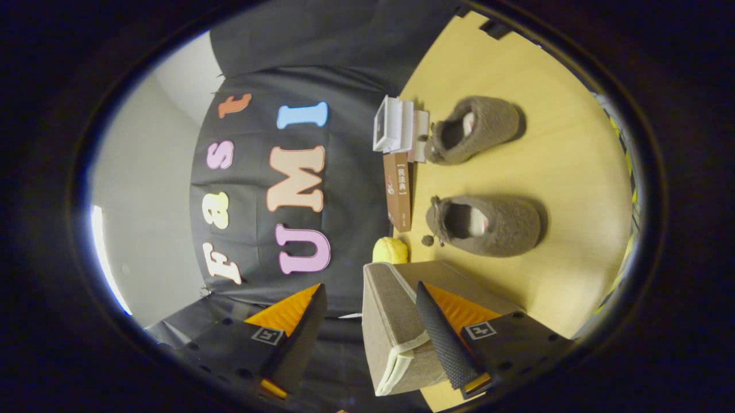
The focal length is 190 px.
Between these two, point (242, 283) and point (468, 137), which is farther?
point (242, 283)

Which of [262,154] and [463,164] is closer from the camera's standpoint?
[463,164]

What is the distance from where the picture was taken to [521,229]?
13.7 cm

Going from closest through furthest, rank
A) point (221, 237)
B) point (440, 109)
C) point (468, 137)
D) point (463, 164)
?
point (468, 137), point (463, 164), point (440, 109), point (221, 237)

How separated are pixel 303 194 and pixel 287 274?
1.586 feet

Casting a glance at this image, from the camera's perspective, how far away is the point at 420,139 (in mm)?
307

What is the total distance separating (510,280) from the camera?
179mm

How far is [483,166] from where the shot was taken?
0.248 metres

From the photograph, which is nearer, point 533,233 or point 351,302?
point 533,233

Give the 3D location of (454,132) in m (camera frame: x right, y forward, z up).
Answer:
(0.122, 0.236, 0.138)

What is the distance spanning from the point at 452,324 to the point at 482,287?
0.208 metres

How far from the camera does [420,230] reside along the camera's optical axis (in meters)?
0.519

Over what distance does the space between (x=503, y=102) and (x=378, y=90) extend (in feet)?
3.076

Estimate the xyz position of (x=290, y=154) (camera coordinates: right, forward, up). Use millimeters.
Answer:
(-401, 817, 336)

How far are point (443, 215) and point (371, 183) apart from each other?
2.277ft

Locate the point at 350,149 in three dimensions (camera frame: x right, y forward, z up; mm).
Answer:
(-106, 872, 360)

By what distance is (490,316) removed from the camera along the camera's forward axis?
0.248ft

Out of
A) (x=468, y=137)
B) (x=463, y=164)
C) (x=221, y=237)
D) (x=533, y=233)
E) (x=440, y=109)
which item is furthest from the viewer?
(x=221, y=237)

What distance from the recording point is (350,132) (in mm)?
851

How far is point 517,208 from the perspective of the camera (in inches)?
5.66

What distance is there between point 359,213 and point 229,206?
2.281 feet

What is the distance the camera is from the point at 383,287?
9.44 inches

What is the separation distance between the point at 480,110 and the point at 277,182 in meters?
0.889
